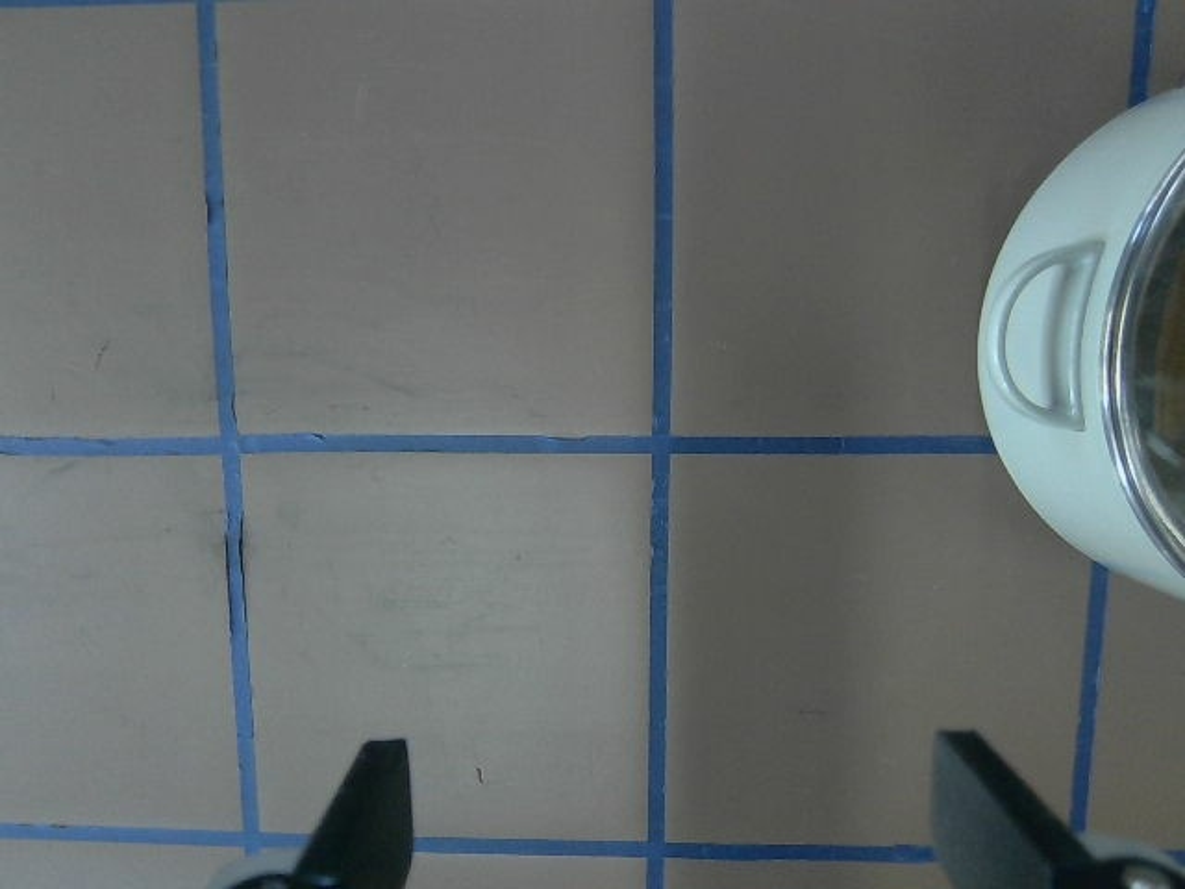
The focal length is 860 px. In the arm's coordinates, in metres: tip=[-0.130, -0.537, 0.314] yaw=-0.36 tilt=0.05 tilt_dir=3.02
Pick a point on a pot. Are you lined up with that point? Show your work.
Pot: pixel (1084, 306)
Spot straight below the gripper: (649, 485)
Error right in the image ≈ 0.166 m
Error up in the image ≈ 0.090 m
Image right, in the arm's axes = (cos(yaw), sin(yaw)) = (cos(-0.36), sin(-0.36)) = (0.936, -0.352)
Image up, in the arm's axes = (-sin(yaw), cos(yaw)) = (0.352, 0.936)
Move = error right * image right + error up * image up = 0.166 * (0.936, -0.352) + 0.090 * (0.352, 0.936) = (0.187, 0.026) m
Goal = tip + move = (-0.130, -0.537) + (0.187, 0.026) = (0.057, -0.511) m
Distance to move = sqrt(0.187^2 + 0.026^2) = 0.189 m
Lined up (within 0.02 m)? 0.189 >= 0.02, so no
